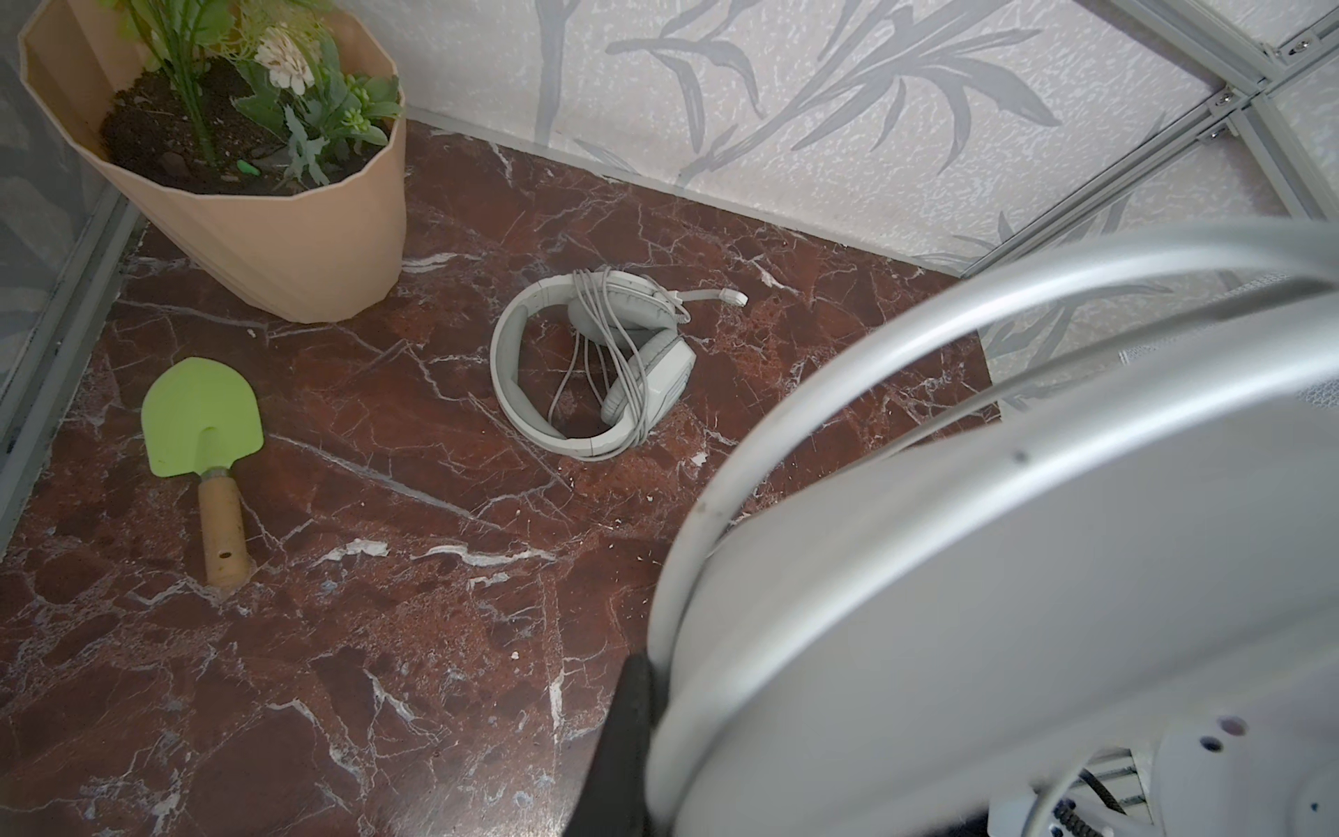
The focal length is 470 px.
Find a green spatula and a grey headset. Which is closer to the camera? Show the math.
Green spatula: at (197, 416), depth ≈ 39.0 cm
Grey headset: at (625, 312), depth ≈ 47.2 cm
Depths: 39.0 < 47.2
Closer: green spatula
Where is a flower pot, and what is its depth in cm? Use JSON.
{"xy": [304, 254], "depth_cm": 34.6}
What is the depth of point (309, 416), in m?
0.425
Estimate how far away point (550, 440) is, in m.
0.445
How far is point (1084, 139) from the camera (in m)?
0.667
